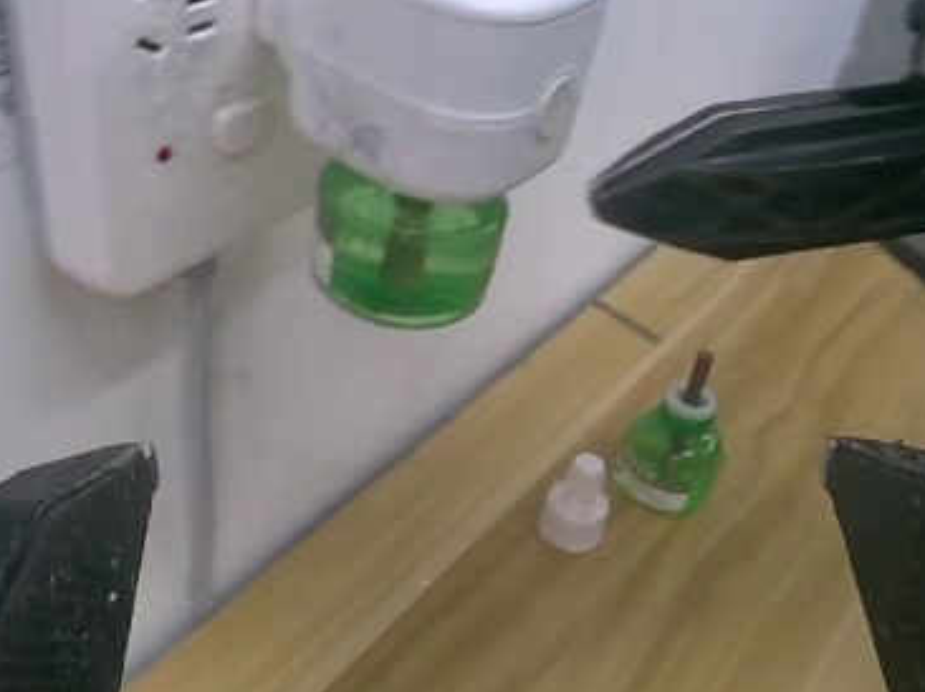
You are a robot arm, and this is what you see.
Operator: To pick up the bare-wick green bottle, how wide is it across? Answer in metres. Round it.
Robot: About 0.04 meters.
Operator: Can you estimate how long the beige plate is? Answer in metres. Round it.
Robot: Can't see any beige plate.
